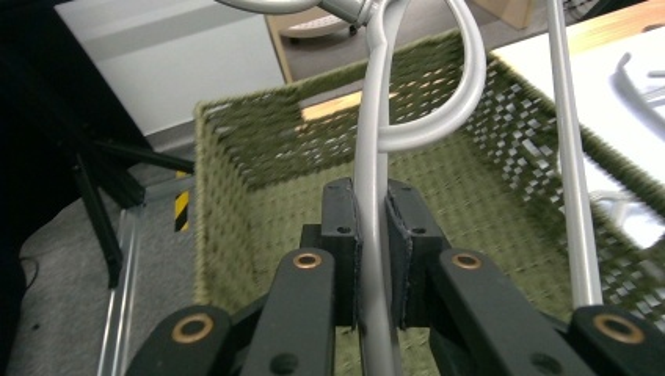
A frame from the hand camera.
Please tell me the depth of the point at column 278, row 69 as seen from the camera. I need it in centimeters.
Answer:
Approximately 140.6 cm.
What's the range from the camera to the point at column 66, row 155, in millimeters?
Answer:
Approximately 1029 mm.
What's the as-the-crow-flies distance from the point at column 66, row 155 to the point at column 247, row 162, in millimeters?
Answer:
Approximately 993 mm.
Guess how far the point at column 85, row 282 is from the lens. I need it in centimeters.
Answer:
Approximately 107.7 cm.
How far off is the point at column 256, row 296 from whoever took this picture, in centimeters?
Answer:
Approximately 28.7 cm.
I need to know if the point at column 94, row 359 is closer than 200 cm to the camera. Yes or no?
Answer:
Yes.
